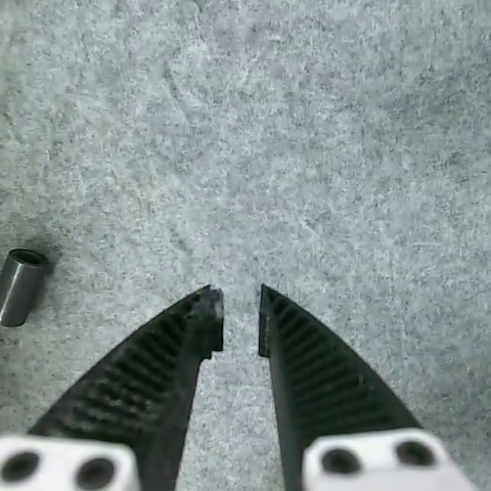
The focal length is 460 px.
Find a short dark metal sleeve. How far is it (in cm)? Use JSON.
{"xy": [26, 268], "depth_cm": 21.4}
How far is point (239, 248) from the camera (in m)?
0.218
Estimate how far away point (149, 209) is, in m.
0.218
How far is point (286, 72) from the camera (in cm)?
20.2
